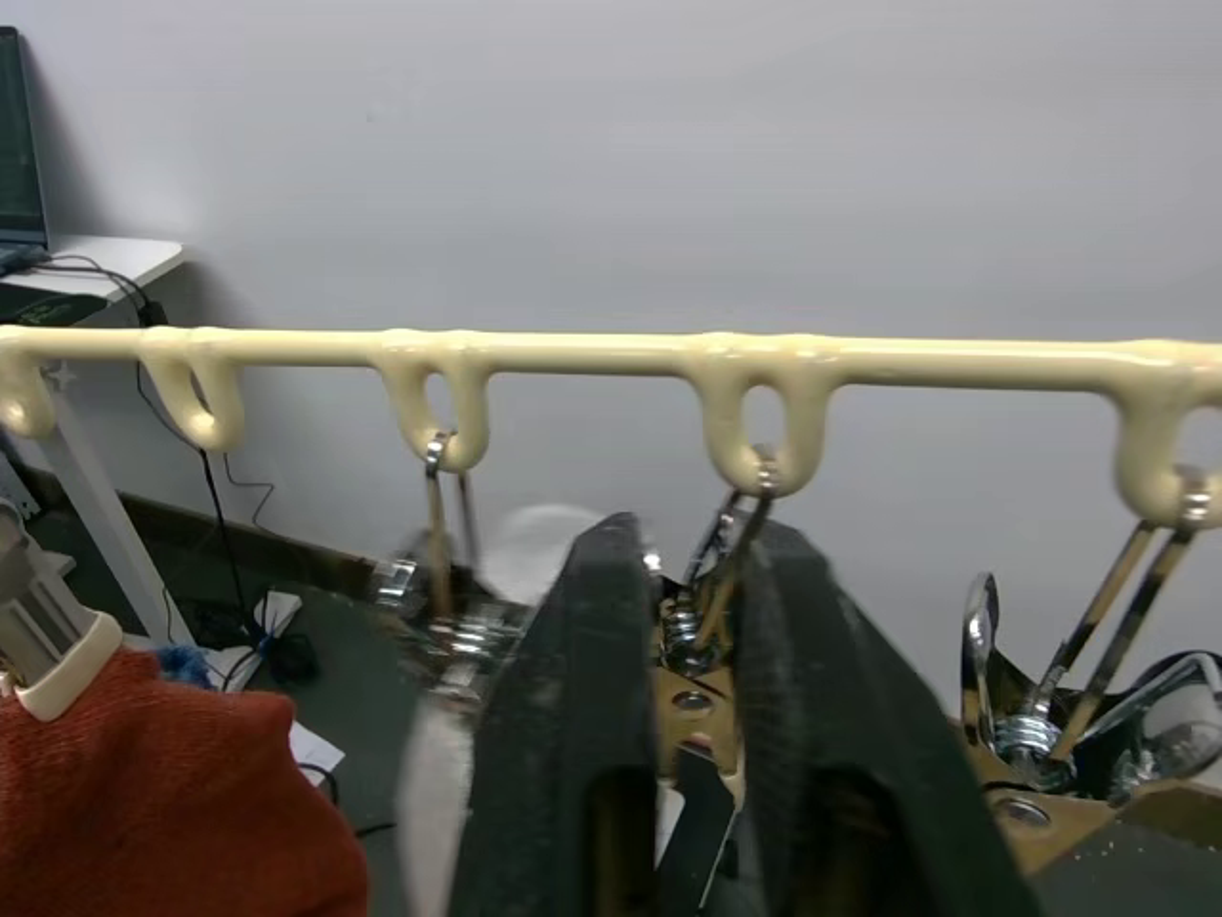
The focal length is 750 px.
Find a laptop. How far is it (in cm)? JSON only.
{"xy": [23, 218], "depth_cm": 90.3}
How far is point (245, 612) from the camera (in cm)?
110.2
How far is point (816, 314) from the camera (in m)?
0.70
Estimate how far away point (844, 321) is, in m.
0.70
